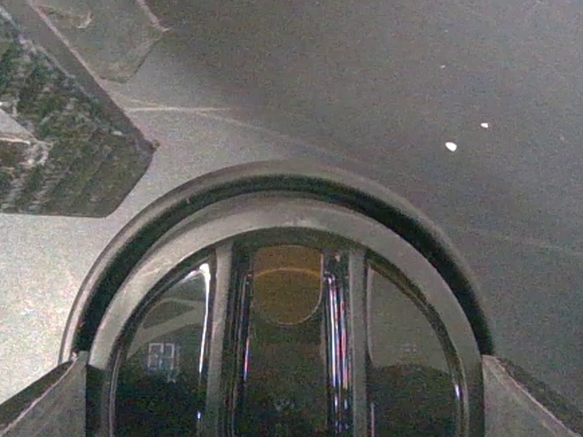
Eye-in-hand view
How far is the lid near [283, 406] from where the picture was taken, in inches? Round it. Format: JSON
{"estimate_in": 4}
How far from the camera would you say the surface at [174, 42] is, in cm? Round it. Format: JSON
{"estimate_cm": 23}
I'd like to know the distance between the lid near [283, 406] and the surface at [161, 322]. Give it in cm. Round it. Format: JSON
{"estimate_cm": 3}
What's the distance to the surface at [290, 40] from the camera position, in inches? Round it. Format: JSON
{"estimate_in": 9}
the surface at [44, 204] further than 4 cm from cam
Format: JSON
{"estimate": true}
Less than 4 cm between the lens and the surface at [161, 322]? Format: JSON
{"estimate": false}
